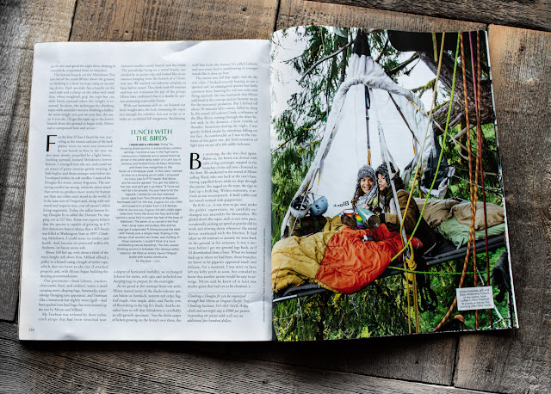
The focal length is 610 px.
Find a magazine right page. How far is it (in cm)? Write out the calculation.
Position in the image: (386, 186)
Opposite edges: (368, 31), (399, 333)
Apparent size = √((399 − 368)² + (333 − 31)²) = 304 px
Real size ≈ 26.4 cm
Distance = focal length × real size / apparent size = 610 × 26.4 / 304 = 53.0 cm
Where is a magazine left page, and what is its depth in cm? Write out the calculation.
Position in the image: (148, 193)
Opposite edges: (138, 337), (158, 43)
Apparent size = √((158 − 138)² + (337 − 43)²) = 295 px
Real size ≈ 26.3 cm
Distance = focal length × real size / apparent size = 610 × 26.3 / 295 = 54.4 cm
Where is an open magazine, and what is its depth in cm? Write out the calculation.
Position in the image: (264, 191)
Opposite edges: (27, 198), (498, 181)
Apparent size = √((498 − 27)² + (198 − 181)²) = 471 px
Real size ≈ 41.5 cm
Distance = focal length × real size / apparent size = 610 × 41.5 / 471 = 53.7 cm
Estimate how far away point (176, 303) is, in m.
0.530
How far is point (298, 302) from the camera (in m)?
0.516
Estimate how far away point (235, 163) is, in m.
0.538
